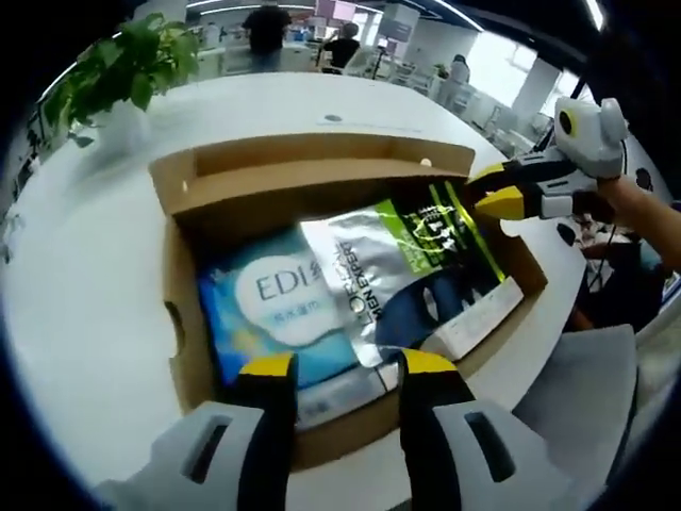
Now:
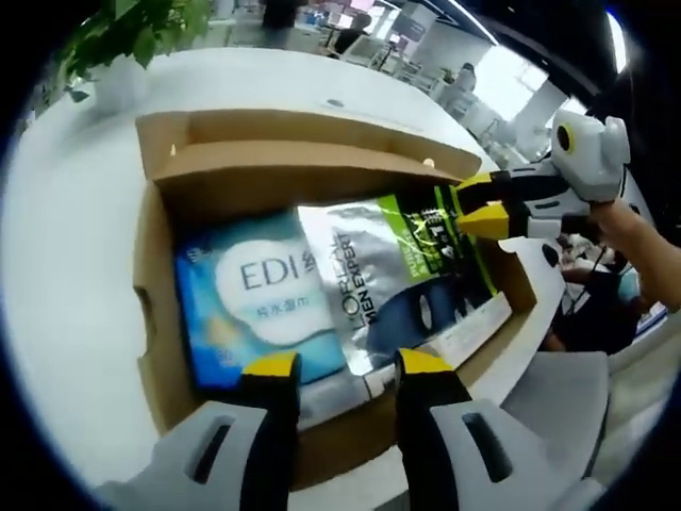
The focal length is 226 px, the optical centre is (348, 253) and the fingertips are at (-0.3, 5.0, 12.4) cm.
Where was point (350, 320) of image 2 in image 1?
[358, 318]
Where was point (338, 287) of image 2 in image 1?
[344, 290]
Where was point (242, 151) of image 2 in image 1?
[247, 178]
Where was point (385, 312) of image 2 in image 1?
[390, 308]
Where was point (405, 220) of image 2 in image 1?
[404, 221]
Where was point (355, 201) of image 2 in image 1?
[355, 210]
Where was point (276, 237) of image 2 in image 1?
[285, 252]
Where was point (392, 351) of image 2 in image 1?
[399, 345]
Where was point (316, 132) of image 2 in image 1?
[315, 150]
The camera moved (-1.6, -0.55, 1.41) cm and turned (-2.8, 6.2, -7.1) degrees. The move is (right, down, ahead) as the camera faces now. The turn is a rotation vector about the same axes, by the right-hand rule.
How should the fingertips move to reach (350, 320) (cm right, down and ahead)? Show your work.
In image 1: (358, 318)
Lens distortion: small
Corrected for the turn = (358, 318) rotated by (2.8, -6.2, 7.1) degrees = (326, 306)
Parallax in x = 326 - 350 = -24 px
Pixels from centre = 326 - 348 = -22 px
Depth = (focal length * move right - pixels from centre * move ahead) / parallax = (226 * (-1.6) - (-22) * 1.41) / (-24) = (-361.6 - (-31.02)) / (-24) = -330.58 / (-24) = 13.8 cm
Right of the camera = (x - centre x) * depth / focal length = (350 - 348) * 13.8 / 226 = 0.1 cm
Down from the camera = (y - centre y) * depth / focal length = (320 - 253) * 13.8 / 226 = 4.1 cm
Offset = (right, down, depth) - fingertips = (0.1, 4.1, 13.8) - (-0.3, 5.0, 12.4) = (0.4, -0.9, 1.4) cm
Between the fingers? maybe
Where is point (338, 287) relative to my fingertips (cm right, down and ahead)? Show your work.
In image 1: (344, 290)
Lens distortion: small
Corrected for the turn = (344, 290) rotated by (2.8, -6.2, 7.1) degrees = (316, 277)
Parallax in x = 316 - 338 = -22 px
Pixels from centre = 316 - 348 = -32 px
Depth = (focal length * move right - pixels from centre * move ahead) / parallax = (226 * (-1.6) - (-32) * 1.41) / (-22) = (-361.6 - (-45.12)) / (-22) = -316.48 / (-22) = 14.4 cm
Right of the camera = (x - centre x) * depth / focal length = (338 - 348) * 14.4 / 226 = -0.6 cm
Down from the camera = (y - centre y) * depth / focal length = (287 - 253) * 14.4 / 226 = 2.2 cm
Offset = (right, down, depth) - fingertips = (-0.6, 2.2, 14.4) - (-0.3, 5.0, 12.4) = (-0.3, -2.8, 2.0) cm
Between the fingers? no
